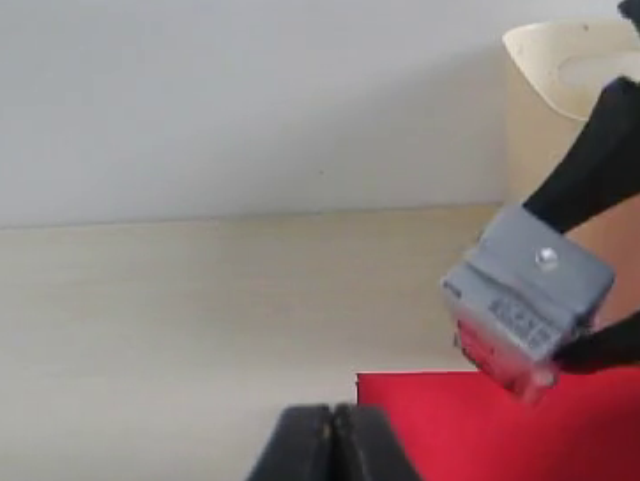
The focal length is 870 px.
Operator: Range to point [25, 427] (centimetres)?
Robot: roughly 48.2cm
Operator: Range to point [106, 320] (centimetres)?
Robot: roughly 58.2cm
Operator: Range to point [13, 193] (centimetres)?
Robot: roughly 71.1cm
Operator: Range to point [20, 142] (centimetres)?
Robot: roughly 69.1cm
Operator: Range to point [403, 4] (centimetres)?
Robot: roughly 64.5cm
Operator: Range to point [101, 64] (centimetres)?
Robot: roughly 66.2cm
